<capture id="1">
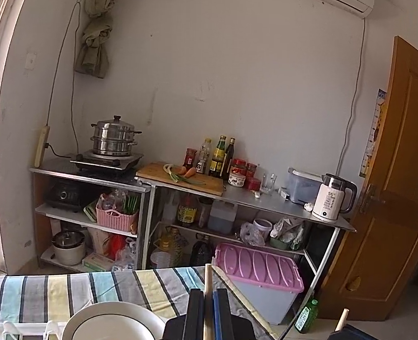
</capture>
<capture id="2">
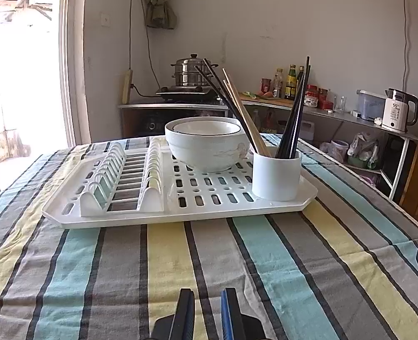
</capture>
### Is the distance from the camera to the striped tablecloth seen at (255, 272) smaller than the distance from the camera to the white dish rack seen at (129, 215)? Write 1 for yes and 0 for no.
1

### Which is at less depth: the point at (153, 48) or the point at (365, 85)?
The point at (365, 85)

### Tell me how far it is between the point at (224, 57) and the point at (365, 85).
1.01m

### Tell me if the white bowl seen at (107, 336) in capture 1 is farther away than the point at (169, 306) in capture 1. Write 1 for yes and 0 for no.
0

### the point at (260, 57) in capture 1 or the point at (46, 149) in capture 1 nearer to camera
The point at (46, 149) in capture 1

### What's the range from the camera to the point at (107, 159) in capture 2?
0.43m

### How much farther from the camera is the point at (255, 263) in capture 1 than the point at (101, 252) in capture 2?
1.20m

